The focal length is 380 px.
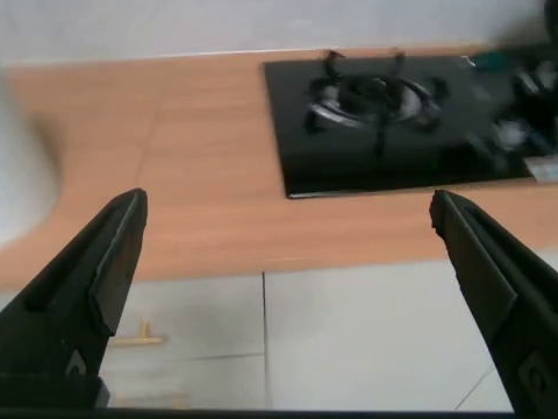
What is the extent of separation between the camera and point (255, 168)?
0.47 meters

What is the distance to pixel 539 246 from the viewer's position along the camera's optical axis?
0.40 m

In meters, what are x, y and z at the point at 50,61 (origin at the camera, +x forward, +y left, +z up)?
(0.716, 0.448, 0.291)

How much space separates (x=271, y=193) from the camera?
1.448 ft

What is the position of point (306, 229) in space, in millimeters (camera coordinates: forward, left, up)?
(408, -29, -21)

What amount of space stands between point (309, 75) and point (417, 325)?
416 mm

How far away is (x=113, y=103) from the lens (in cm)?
57.0

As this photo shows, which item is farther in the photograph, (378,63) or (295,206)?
(378,63)

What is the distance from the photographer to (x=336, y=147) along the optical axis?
1.627 ft

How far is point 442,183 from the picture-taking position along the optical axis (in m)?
0.45

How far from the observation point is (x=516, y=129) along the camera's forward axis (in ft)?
1.71

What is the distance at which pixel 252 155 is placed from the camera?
19.21 inches

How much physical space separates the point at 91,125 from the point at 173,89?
0.14 m

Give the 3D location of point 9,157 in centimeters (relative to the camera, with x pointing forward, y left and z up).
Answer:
(37.8, 28.0, 5.4)

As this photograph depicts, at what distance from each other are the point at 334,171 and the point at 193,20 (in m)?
0.46

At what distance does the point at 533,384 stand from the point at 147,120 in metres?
0.55

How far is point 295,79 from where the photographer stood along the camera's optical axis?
0.62m

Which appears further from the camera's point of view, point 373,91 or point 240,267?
point 373,91

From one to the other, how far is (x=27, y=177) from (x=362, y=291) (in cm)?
38.6

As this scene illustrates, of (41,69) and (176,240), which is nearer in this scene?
(176,240)

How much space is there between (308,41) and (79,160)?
0.50 m
